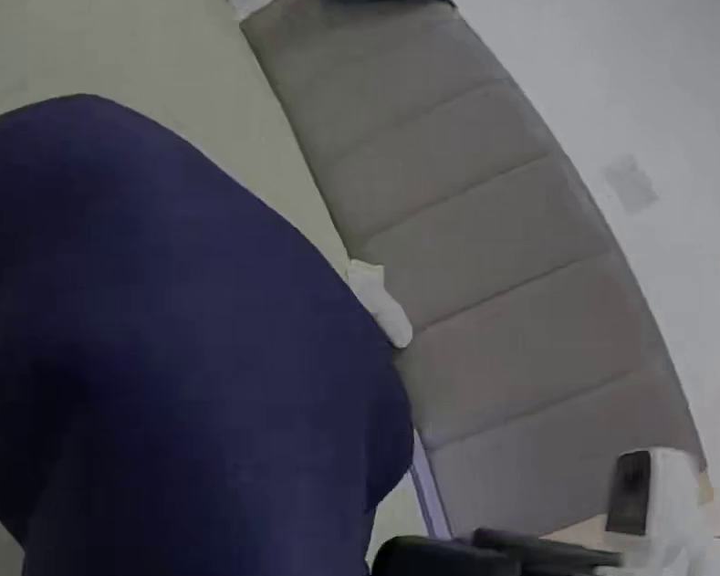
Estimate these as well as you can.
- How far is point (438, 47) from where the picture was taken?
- 34.7 inches
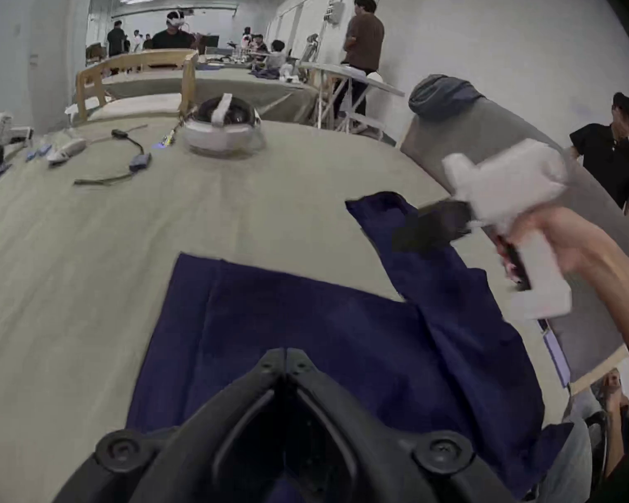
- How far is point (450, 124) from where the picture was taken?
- 27.9 inches
